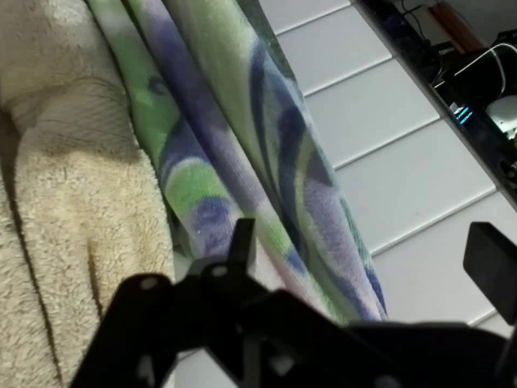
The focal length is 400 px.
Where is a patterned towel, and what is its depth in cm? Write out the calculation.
Location: (289, 161)
Edge pixels: (161, 190), (311, 126)
Size in pixels = sqrt((311 - 161)**2 + (190 - 126)**2) = 163 px
Physical size ~ 9.0 cm
Depth = focal length * physical size / size in pixels = 400 * 9.0 / 163 = 22.1 cm
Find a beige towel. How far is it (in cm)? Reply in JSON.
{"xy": [84, 215], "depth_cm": 20.4}
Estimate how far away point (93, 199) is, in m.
0.206
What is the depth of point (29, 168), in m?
0.194
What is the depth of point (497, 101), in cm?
125.9
